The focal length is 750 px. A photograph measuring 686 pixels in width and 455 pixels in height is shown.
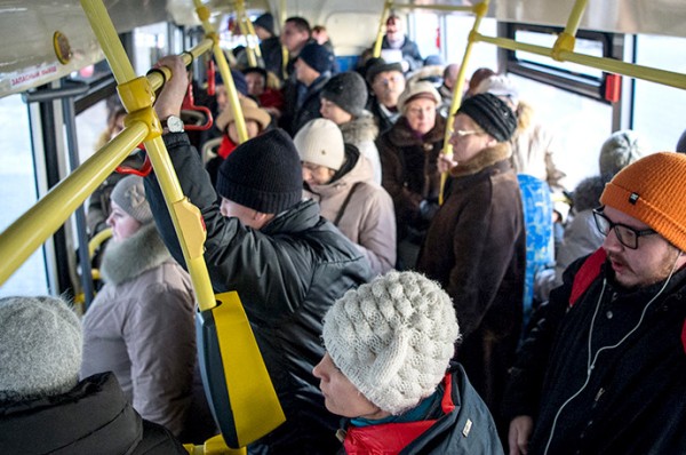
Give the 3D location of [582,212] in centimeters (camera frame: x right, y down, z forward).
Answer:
(96, -6, 299)

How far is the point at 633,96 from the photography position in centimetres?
418

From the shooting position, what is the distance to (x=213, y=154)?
4.73 m

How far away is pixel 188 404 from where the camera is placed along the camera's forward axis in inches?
100

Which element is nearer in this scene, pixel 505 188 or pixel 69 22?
pixel 69 22

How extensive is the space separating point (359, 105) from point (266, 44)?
13.9 ft

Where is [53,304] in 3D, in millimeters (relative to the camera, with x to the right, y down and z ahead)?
(-531, 141, 1371)

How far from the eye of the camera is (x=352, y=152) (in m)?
3.49

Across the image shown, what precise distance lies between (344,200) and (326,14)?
7113 millimetres

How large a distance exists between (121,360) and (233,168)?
0.82 m

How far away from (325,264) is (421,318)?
0.62 m

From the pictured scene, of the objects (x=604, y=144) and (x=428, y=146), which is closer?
(x=604, y=144)

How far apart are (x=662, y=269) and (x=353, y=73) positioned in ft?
10.4

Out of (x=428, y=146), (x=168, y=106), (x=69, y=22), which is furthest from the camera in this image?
(x=428, y=146)

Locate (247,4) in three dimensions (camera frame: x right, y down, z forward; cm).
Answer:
(-100, -234, 784)

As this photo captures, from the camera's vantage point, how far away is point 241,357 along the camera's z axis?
4.61ft

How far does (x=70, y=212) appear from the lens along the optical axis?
2.75ft

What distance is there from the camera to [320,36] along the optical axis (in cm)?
786

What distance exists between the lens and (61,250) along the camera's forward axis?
3299mm

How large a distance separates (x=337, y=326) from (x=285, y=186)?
2.40 ft

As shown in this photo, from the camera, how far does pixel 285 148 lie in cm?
220

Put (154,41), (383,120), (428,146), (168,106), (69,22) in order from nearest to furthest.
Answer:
(168,106) → (69,22) → (428,146) → (383,120) → (154,41)

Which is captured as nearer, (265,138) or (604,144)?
(265,138)
